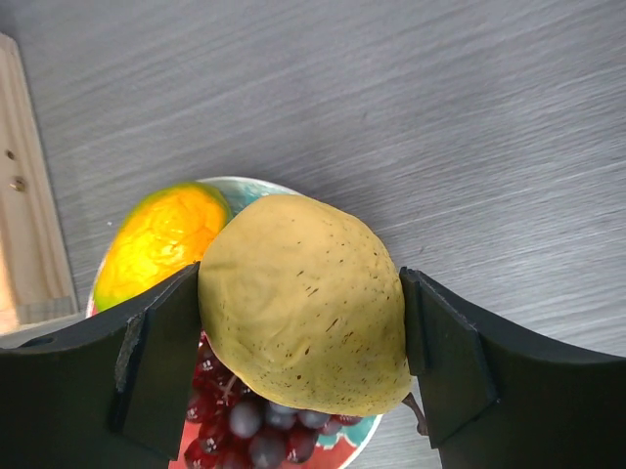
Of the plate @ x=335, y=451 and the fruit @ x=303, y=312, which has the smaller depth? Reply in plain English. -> The fruit is nearer the lens.
